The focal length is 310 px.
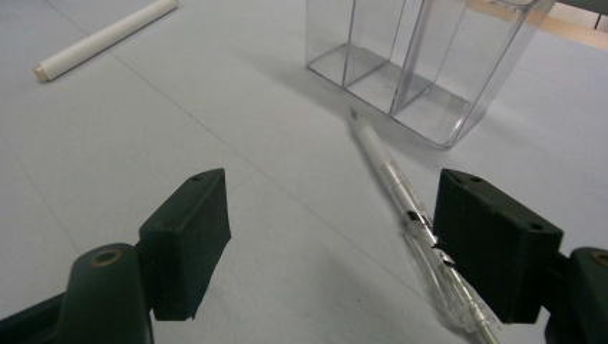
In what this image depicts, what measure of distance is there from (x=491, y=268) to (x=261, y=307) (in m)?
0.09

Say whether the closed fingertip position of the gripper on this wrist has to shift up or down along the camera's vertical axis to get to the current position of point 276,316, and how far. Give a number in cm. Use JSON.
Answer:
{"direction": "down", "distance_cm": 5.2}

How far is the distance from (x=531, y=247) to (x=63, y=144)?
0.767ft

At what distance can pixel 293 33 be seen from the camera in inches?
10.89

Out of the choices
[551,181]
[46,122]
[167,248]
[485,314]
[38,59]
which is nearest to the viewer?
[167,248]

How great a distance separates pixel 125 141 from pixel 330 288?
15.1cm

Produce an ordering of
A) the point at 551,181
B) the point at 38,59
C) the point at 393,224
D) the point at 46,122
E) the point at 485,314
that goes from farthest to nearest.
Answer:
the point at 38,59 > the point at 46,122 > the point at 551,181 > the point at 393,224 > the point at 485,314

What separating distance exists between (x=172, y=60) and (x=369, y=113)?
16.1 cm

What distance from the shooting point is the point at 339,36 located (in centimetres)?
20.9

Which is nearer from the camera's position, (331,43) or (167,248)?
(167,248)

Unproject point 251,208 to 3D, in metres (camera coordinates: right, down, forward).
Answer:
(-0.027, 0.019, 0.162)

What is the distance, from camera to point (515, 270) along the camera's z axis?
7.0cm

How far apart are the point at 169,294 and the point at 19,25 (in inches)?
13.76

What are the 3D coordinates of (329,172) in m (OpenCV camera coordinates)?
(0.015, 0.000, 0.179)

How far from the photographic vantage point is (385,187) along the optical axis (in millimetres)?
174

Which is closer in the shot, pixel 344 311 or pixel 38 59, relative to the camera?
pixel 344 311

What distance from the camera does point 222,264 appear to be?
0.14 metres

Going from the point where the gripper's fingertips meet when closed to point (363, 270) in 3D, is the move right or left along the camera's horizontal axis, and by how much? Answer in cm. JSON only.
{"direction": "right", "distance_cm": 1.9}

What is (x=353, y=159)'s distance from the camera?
186mm

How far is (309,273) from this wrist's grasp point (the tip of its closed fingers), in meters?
0.05

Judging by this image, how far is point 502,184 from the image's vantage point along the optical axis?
0.18 meters

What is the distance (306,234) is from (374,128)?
0.09 m

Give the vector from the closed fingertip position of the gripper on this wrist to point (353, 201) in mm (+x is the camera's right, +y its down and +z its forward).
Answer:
(18, 7, 55)

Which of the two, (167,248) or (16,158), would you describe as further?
(16,158)

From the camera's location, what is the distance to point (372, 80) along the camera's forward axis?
220 mm

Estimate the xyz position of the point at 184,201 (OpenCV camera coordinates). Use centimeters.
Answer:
(-3.0, 0.7, 7.8)

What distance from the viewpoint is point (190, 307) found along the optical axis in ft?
0.23
